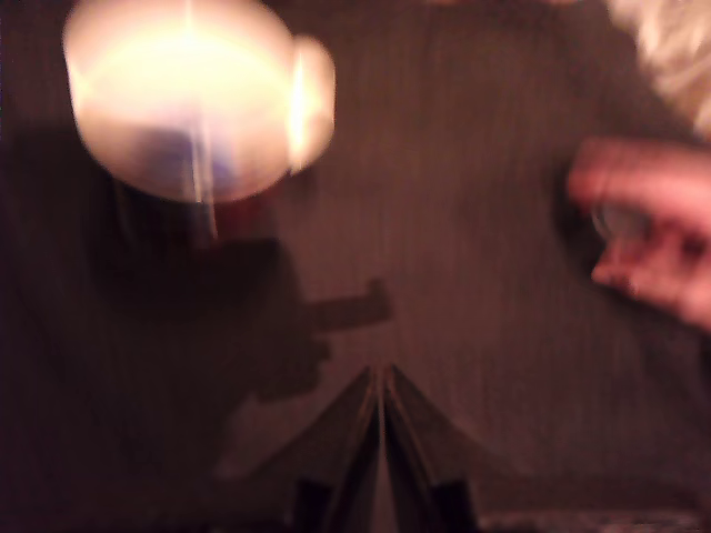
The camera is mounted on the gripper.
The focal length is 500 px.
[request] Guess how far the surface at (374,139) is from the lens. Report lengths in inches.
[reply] 12.3 in
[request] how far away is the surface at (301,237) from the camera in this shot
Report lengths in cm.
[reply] 27.0 cm
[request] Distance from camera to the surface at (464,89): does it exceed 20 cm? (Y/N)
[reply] Y
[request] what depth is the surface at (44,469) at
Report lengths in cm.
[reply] 19.4 cm
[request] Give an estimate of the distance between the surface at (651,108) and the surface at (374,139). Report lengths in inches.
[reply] 9.9 in
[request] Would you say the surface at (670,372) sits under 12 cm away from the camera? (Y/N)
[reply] N
